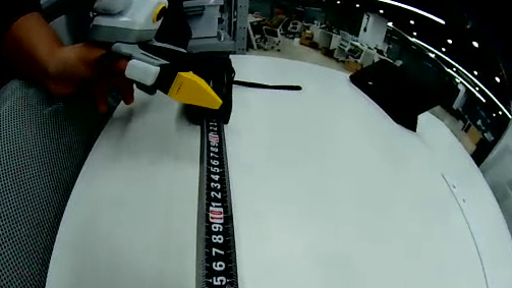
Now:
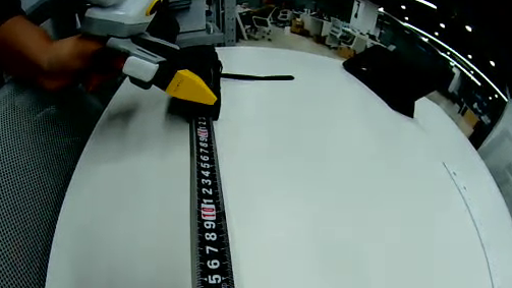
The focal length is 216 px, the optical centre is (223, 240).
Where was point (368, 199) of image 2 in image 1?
[371, 209]
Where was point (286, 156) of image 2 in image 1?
[292, 164]
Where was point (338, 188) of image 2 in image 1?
[342, 197]
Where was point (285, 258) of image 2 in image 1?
[289, 263]
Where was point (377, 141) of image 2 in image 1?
[381, 154]
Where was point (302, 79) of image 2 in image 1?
[310, 90]
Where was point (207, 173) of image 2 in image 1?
[216, 177]
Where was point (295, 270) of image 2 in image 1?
[299, 275]
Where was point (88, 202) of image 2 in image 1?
[94, 199]
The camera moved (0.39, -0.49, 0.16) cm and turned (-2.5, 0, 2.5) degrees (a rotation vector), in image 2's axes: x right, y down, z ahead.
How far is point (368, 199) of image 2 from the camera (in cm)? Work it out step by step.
Same point in image 1: (371, 209)
Lens distortion: too large to triangulate
Estimated depth ≈ 16.3 cm
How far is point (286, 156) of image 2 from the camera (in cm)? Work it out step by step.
Same point in image 1: (292, 164)
Lens distortion: too large to triangulate
Estimated depth ≈ 18.4 cm
